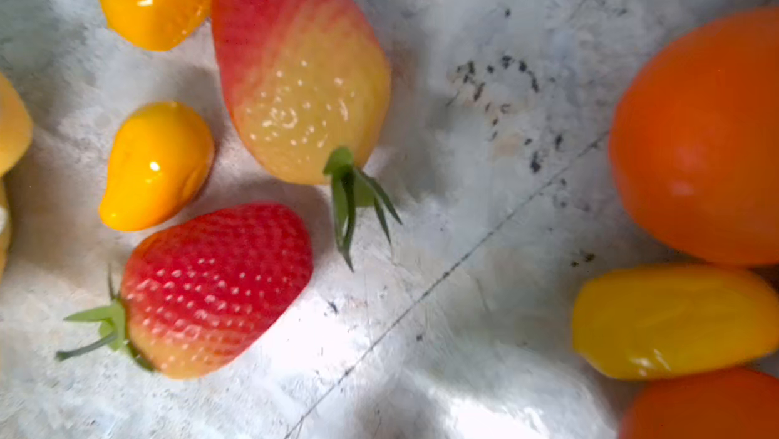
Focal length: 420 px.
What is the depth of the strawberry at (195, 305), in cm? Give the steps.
Physical size: about 3.8 cm
Endpoints: (137, 247), (242, 352)
Size in the image = sqrt((242 - 137)^2 + (352 - 247)^2) = 148 px
Depth = focal length * physical size / size in the image = 420 * 3.8 / 148 = 10.8 cm
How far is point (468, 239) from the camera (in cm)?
11.4
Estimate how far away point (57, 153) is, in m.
0.147
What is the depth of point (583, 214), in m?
0.105
